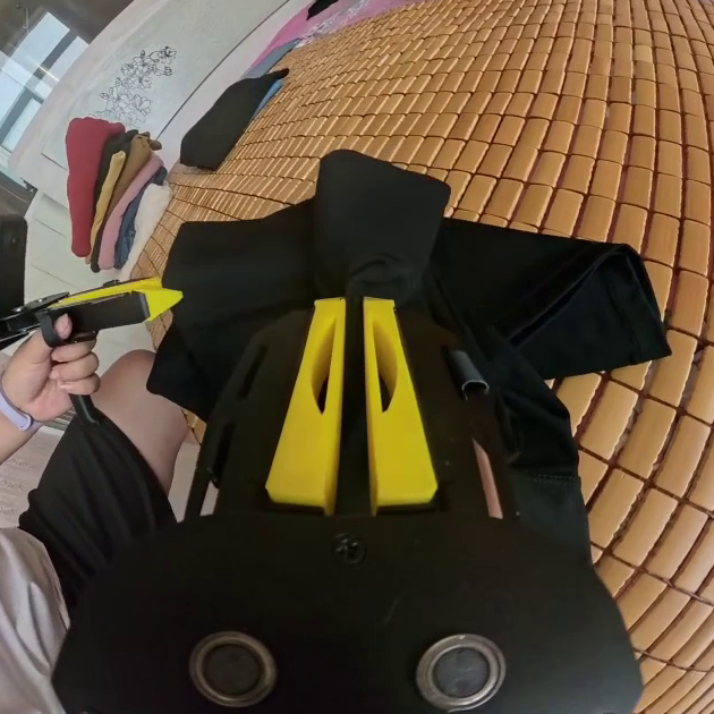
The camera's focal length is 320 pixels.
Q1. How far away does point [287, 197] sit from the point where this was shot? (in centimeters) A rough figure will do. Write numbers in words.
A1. thirty-three centimetres

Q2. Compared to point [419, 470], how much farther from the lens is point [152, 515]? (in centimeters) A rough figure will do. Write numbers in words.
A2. twenty-seven centimetres

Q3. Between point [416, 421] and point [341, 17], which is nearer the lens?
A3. point [416, 421]

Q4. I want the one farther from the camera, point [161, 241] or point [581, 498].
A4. point [161, 241]

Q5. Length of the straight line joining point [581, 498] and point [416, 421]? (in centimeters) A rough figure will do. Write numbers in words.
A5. eleven centimetres

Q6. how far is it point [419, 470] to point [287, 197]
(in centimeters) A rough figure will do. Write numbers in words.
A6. thirty-five centimetres

